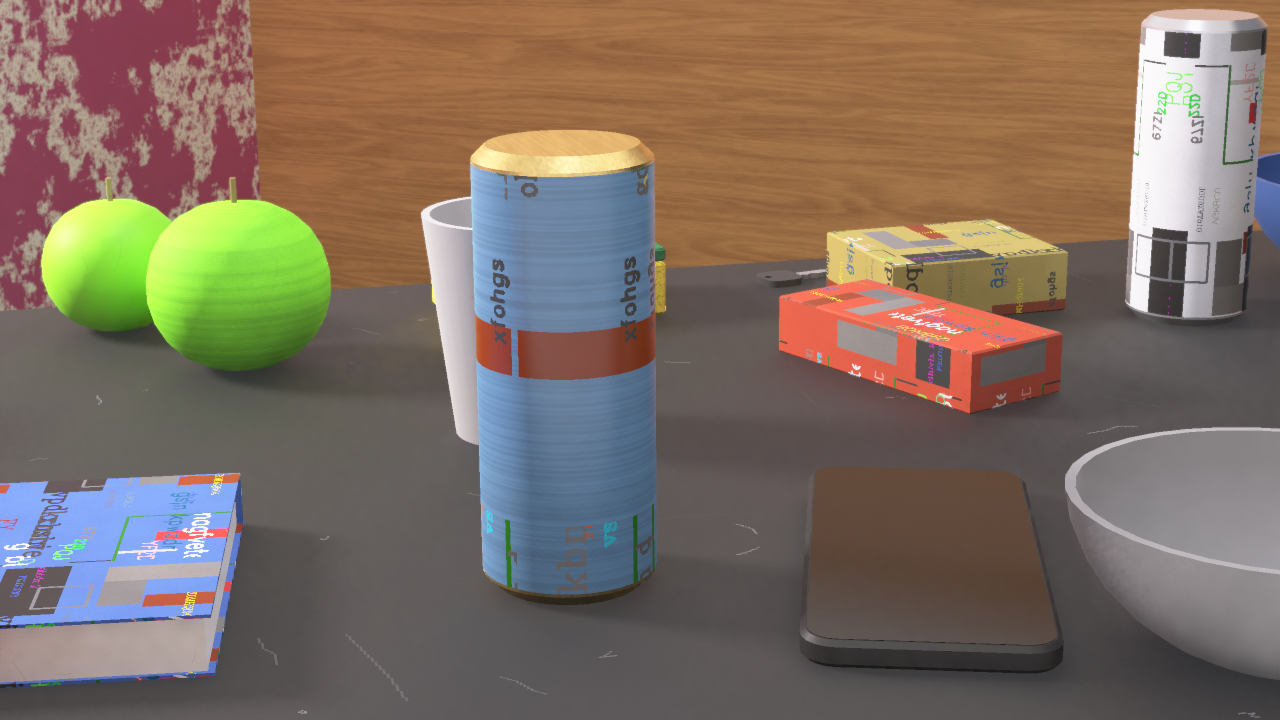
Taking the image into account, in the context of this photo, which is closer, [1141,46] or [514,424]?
[514,424]

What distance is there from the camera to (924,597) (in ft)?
1.93

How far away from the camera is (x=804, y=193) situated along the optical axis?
430.7cm

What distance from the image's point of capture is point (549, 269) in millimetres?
573

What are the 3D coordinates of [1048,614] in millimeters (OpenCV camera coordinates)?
(115, 71, 575)

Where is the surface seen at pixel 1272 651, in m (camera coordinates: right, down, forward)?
(0.162, 0.075, 0.525)

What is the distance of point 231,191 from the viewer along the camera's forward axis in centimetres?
83.5

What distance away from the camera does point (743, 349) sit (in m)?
0.87

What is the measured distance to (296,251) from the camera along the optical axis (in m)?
0.82

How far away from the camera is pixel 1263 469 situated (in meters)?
0.62

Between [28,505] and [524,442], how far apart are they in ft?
0.55

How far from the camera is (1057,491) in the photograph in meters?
0.70

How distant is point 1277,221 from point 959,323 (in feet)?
0.76

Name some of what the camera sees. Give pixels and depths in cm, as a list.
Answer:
- can (566, 363): 58.1 cm
- box (921, 345): 79.7 cm

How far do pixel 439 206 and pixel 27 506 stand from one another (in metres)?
0.20

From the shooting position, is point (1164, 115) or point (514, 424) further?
point (1164, 115)

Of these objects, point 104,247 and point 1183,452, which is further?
point 104,247

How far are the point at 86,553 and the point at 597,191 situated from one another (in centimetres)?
18.4
